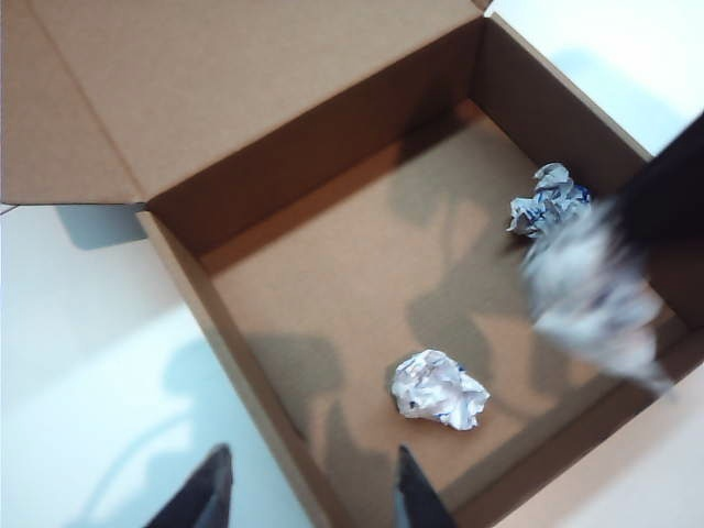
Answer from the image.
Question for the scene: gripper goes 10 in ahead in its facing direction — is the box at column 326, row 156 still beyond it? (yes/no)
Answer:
No
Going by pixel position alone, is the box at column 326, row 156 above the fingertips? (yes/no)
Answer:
Yes
